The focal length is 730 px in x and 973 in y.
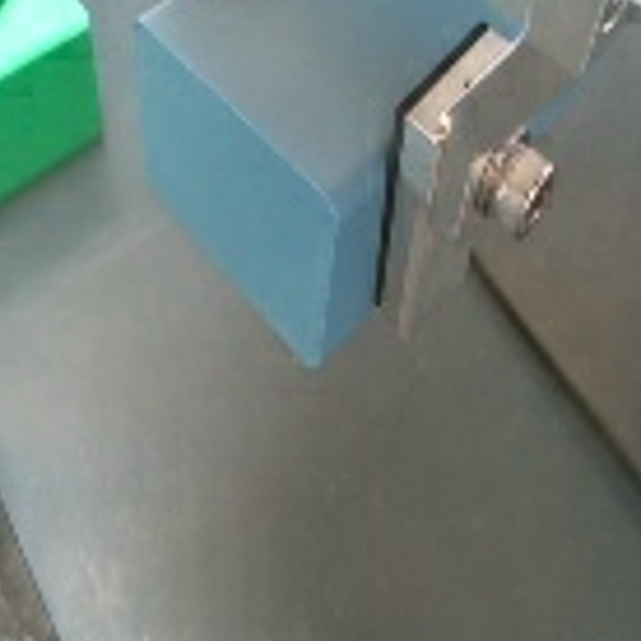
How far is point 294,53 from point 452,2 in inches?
1.20

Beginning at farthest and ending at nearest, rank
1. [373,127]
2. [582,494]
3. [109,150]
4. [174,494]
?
[109,150] > [582,494] > [174,494] > [373,127]

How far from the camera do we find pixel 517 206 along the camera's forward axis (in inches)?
4.25

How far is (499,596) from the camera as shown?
0.265 metres

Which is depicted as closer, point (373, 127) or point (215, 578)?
point (373, 127)

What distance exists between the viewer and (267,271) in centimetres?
12.4

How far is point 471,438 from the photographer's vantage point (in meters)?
0.291

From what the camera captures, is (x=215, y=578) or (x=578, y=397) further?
(x=578, y=397)

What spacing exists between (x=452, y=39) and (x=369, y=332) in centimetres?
18.7

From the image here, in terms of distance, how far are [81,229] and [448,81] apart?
24.0cm

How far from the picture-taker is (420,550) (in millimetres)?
269

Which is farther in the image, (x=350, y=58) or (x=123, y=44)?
(x=123, y=44)

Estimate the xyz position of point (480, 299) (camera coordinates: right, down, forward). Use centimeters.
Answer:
(6.9, -0.7, 32.1)

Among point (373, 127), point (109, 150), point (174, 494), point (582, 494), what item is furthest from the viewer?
point (109, 150)

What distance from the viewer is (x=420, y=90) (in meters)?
0.108

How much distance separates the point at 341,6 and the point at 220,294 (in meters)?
0.187

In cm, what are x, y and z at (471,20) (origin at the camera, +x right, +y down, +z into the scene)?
(2.6, -3.9, 12.7)

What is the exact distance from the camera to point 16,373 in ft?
0.912

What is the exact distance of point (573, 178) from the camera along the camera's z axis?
299 mm

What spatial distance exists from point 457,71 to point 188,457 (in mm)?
193

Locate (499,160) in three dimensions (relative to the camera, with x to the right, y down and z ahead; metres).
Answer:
(0.027, -0.018, 0.110)

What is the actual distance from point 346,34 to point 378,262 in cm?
3.0

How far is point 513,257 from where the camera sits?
31.2cm
